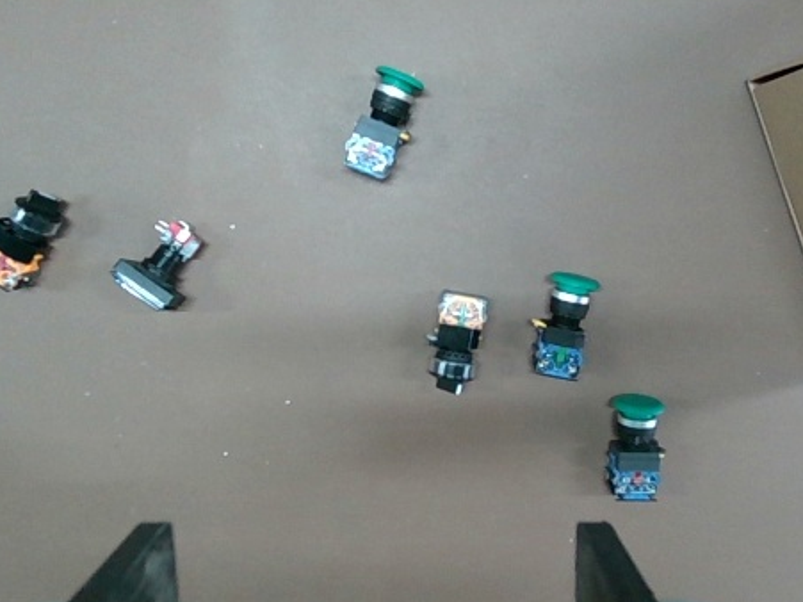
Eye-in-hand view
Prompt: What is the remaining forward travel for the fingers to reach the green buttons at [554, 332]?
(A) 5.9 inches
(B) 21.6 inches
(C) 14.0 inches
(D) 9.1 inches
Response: (C)

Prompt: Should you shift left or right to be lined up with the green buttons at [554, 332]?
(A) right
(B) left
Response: (A)

